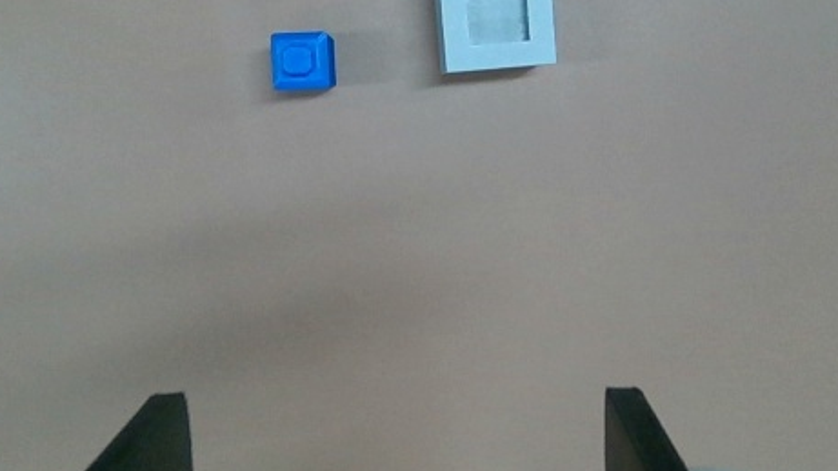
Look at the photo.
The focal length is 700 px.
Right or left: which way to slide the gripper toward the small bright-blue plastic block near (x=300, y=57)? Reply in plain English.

To center on the small bright-blue plastic block near (x=300, y=57), the arm must translate left.

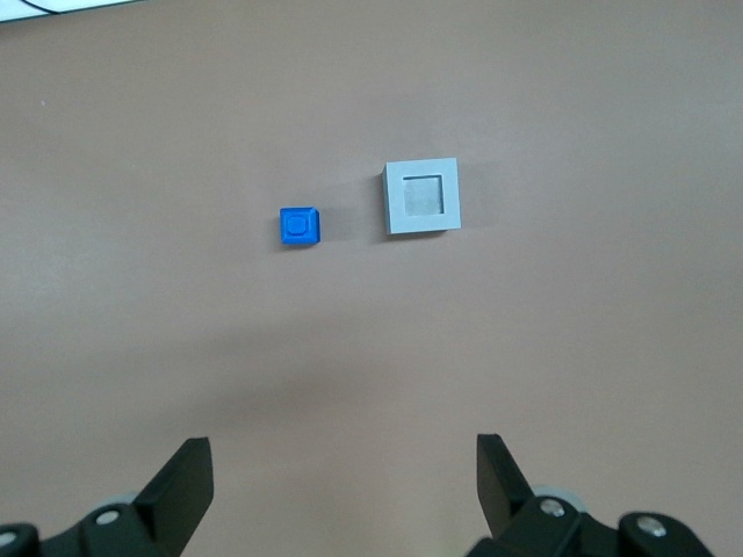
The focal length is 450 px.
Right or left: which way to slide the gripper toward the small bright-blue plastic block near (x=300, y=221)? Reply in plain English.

To center on the small bright-blue plastic block near (x=300, y=221), the arm must translate left.

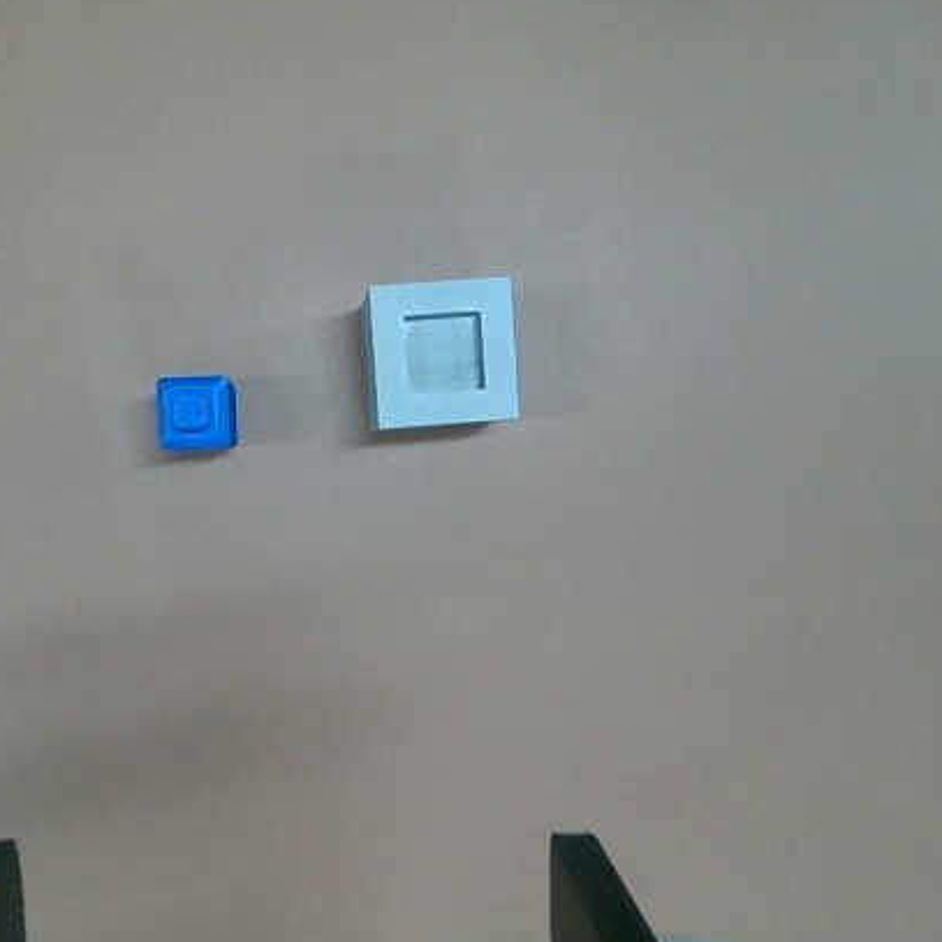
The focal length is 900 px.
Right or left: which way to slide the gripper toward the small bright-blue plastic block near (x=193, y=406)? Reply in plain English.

To center on the small bright-blue plastic block near (x=193, y=406), the arm must translate left.

